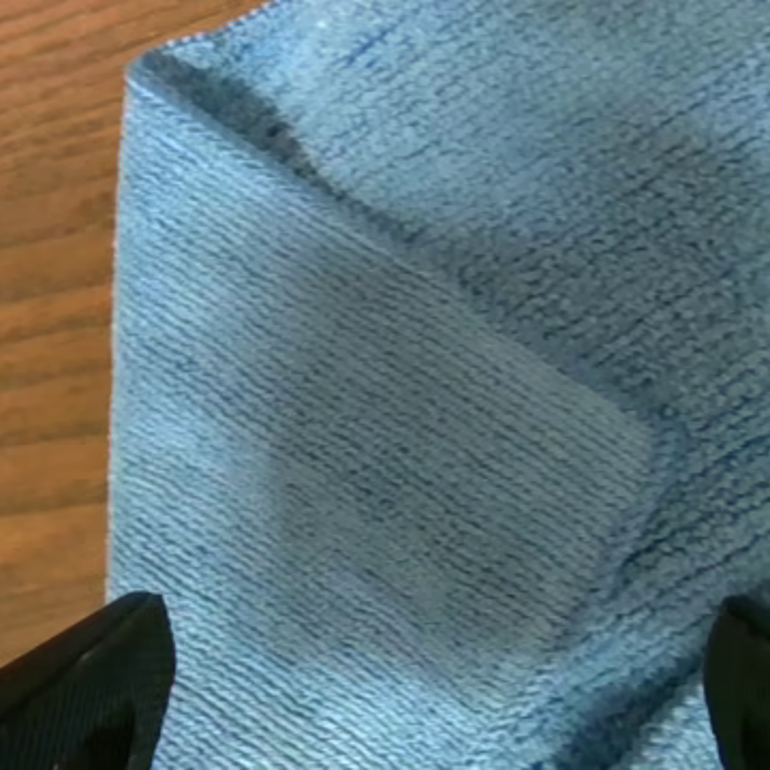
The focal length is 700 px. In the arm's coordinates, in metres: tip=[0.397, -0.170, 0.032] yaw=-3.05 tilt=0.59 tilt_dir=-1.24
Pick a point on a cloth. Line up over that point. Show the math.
Cloth: pixel (599, 321)
Going straight down, the gripper lands at: (455, 591)
Offset right in the image ~ 0.027 m
Offset up in the image ~ 0.051 m
Image right, in the arm's axes = (cos(yaw), sin(yaw)) = (cos(-3.05), sin(-3.05)) = (-0.996, -0.091)
Image up, in the arm's axes = (-sin(yaw), cos(yaw)) = (0.091, -0.996)
Move = offset right * image right + offset up * image up = 0.027 * (-0.996, -0.091) + 0.051 * (0.091, -0.996) = (-0.022, -0.053) m
Goal = tip + move = (0.397, -0.170) + (-0.022, -0.053) = (0.375, -0.223) m
Distance to move = sqrt((-0.022)**2 + (-0.053)**2) = 0.057 m
Lined up before the move (within 0.02 m)? 0.057 >= 0.02, so no
